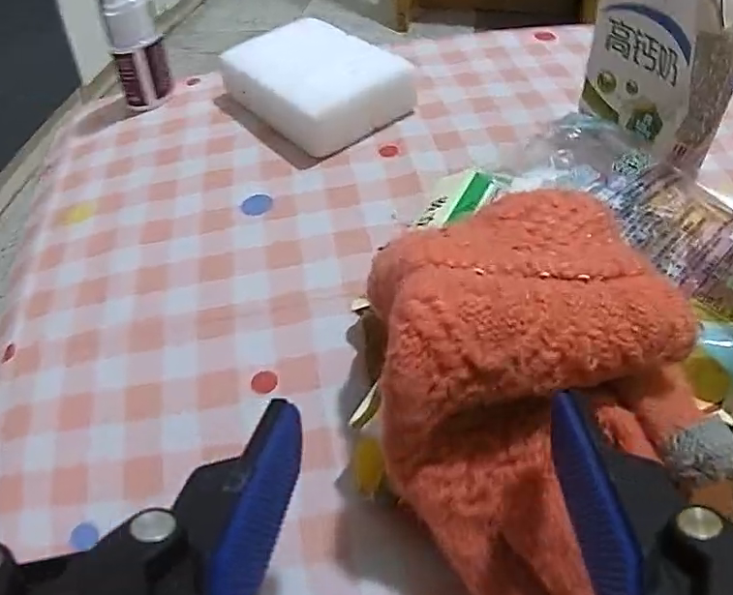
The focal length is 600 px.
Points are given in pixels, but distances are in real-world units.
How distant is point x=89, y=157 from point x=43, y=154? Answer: ~0.907 metres
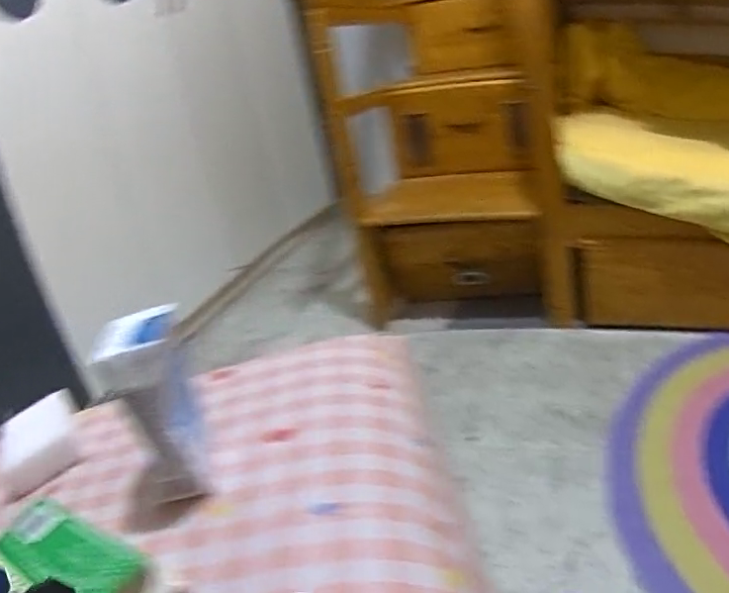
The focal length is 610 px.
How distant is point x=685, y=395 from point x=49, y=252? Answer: ~1.401 metres
